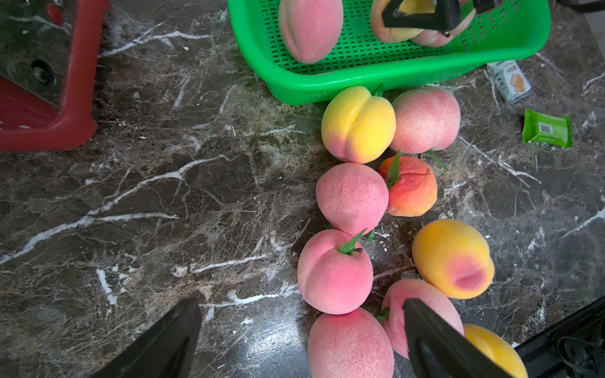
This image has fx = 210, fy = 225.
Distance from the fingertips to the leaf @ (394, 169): 19.3 cm.
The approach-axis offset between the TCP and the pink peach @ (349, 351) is 4.5 cm.
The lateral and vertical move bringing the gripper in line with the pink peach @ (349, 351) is 4.4 cm to the right and 11.9 cm down.
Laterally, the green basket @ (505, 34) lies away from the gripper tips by 27.4 cm to the right.
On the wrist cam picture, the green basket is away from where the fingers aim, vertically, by 13.1 cm up.
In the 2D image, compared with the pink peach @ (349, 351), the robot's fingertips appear higher.
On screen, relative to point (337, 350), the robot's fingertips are higher.
